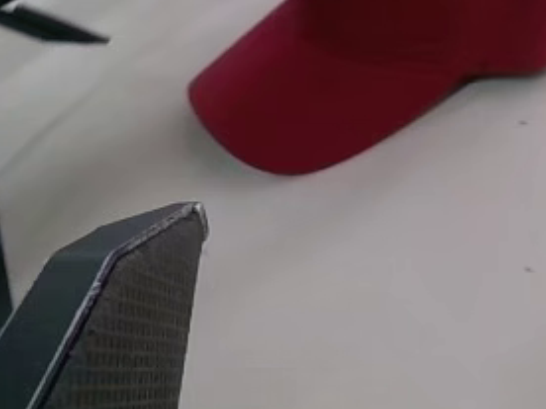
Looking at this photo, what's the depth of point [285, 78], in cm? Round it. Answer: The depth is 44 cm.
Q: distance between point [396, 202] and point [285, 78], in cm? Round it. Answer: Looks like 11 cm.
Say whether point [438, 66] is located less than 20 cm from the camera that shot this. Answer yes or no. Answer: No
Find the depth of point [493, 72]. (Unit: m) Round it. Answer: The camera is 0.40 m from point [493, 72].
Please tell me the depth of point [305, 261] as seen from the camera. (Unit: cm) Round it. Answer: Depth: 38 cm.
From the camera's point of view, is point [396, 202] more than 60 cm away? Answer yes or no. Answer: No
